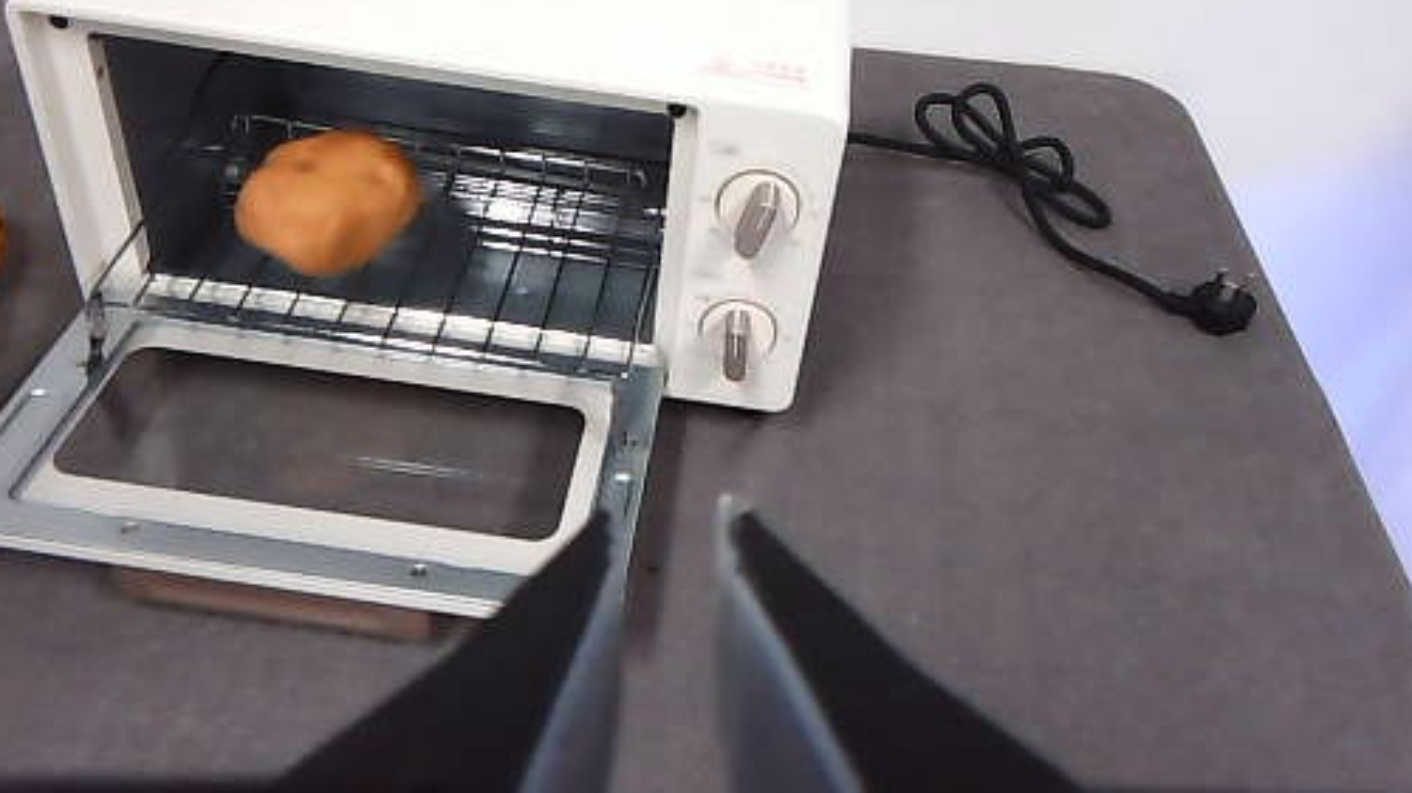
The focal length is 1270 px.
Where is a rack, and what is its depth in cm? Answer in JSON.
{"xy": [529, 255], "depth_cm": 71.7}
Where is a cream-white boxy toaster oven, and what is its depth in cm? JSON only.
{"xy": [602, 69], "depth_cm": 54.2}
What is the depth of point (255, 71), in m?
0.711
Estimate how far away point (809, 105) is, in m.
0.538
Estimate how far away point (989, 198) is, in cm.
87.4
